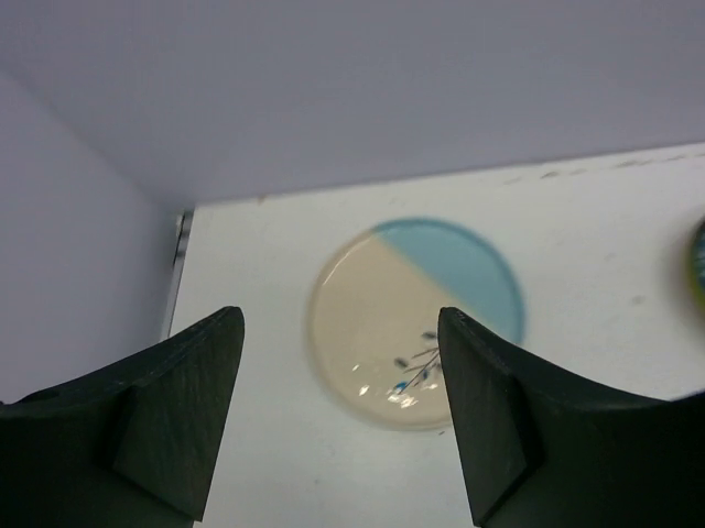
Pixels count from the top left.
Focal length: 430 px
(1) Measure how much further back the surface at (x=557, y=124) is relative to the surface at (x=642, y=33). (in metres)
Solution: 0.082 m
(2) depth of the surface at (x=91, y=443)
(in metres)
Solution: 0.066 m
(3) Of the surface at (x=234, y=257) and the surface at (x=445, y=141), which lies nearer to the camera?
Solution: the surface at (x=445, y=141)
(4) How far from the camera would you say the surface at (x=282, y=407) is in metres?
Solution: 0.405 m
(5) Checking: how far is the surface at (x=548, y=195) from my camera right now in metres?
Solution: 0.434 m
